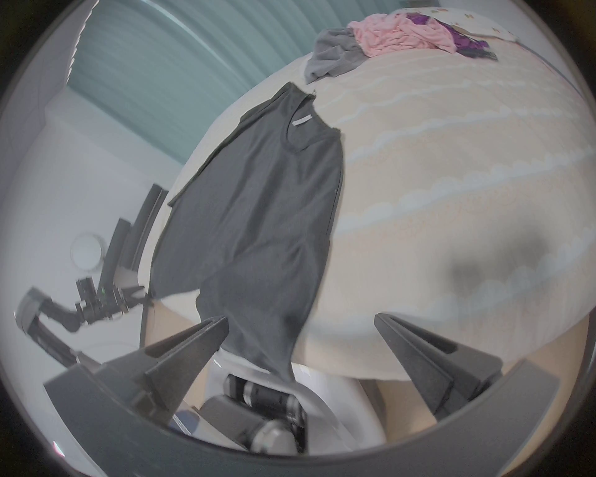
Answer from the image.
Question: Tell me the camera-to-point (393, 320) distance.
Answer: That's 7.3cm.

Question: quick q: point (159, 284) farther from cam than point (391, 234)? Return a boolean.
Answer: true

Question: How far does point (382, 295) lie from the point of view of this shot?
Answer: The depth is 9.4cm.

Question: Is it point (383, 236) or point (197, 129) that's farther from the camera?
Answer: Point (197, 129) is deeper.

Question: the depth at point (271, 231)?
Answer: About 16.2cm from the camera.

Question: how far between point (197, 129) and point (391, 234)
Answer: Best guess: 243.7cm.

